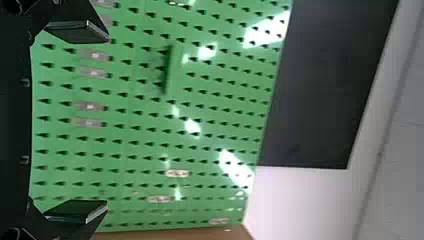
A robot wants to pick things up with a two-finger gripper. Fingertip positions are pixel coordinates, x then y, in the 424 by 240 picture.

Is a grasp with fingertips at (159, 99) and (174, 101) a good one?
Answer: No

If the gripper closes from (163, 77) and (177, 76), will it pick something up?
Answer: Yes

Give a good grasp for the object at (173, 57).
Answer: [[164, 69], [179, 72]]

